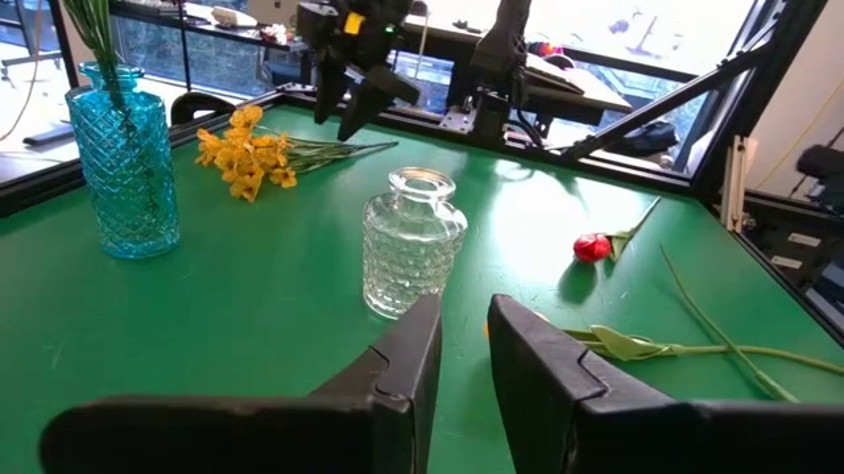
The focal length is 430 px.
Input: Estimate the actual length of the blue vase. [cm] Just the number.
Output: 13.1
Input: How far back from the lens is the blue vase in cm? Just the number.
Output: 28.2
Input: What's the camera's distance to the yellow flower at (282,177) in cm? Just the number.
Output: 49.2
